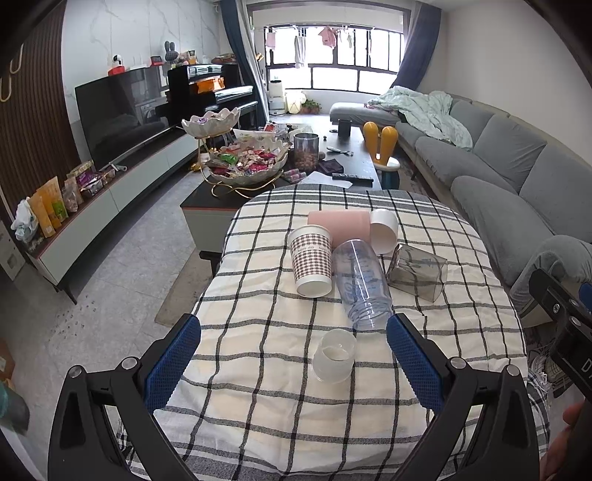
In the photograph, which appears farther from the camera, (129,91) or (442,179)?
(129,91)

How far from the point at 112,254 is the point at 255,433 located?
4.984ft

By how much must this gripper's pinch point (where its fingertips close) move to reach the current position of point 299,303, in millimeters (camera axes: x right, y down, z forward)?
(10, 43, 203)

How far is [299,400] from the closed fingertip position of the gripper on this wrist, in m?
0.174

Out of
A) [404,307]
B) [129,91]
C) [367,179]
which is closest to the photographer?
[404,307]

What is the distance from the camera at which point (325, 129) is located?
4.658ft

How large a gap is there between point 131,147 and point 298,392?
2122 mm

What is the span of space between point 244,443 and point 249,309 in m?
0.195

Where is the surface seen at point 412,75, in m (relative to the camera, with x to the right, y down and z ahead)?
(1.683, -2.478, 2.152)

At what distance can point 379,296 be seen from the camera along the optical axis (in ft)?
0.889

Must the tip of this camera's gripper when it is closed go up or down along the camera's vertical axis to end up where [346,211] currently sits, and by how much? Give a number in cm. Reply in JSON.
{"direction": "up", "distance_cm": 10.4}

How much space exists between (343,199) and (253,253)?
264 mm

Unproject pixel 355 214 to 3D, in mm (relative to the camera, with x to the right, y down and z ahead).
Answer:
(107, -62, 376)

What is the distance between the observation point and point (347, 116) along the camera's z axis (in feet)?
7.078

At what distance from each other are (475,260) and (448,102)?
8.541 feet

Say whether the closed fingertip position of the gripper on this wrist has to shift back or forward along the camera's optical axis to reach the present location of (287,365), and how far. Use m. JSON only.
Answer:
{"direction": "forward", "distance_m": 0.133}

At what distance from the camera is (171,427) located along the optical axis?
18.7cm

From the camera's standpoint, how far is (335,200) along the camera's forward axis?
0.534 meters

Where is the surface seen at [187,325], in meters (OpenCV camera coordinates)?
(-0.048, 0.033, 0.090)

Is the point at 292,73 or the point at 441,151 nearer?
the point at 441,151

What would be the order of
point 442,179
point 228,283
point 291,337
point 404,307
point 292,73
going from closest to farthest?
point 291,337, point 404,307, point 228,283, point 442,179, point 292,73

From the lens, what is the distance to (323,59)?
3311 mm

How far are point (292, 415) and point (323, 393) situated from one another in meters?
0.047

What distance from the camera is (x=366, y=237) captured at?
0.366 meters

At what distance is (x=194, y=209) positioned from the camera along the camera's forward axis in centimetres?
71.9

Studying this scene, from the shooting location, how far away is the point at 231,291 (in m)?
0.351

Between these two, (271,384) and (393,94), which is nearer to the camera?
(271,384)
